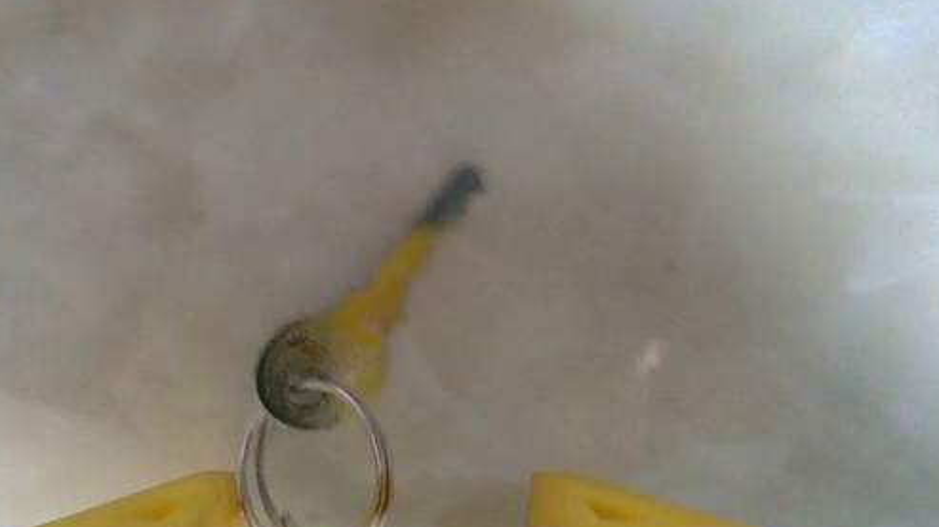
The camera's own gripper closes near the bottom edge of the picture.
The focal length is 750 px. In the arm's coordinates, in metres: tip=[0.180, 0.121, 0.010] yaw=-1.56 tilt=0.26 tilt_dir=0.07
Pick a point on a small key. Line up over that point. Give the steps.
Small key: pixel (381, 307)
Spot straight below the gripper: (386, 485)
Gap right in the image ~ -0.001 m
Gap up in the image ~ 0.025 m
Image right, in the arm's axes = (cos(yaw), sin(yaw)) = (cos(-1.56), sin(-1.56)) = (0.011, -1.000)
Image up, in the arm's axes = (-sin(yaw), cos(yaw)) = (1.000, 0.011)
Move = gap right * image right + gap up * image up = -0.001 * (0.011, -1.000) + 0.025 * (1.000, 0.011) = (0.025, 0.001) m
New position = tip + move = (0.180, 0.121) + (0.025, 0.001) = (0.205, 0.122) m
Distance to move = sqrt(0.025**2 + 0.001**2) = 0.025 m
Lined up already (within 0.02 m)? 0.025 >= 0.02, so no
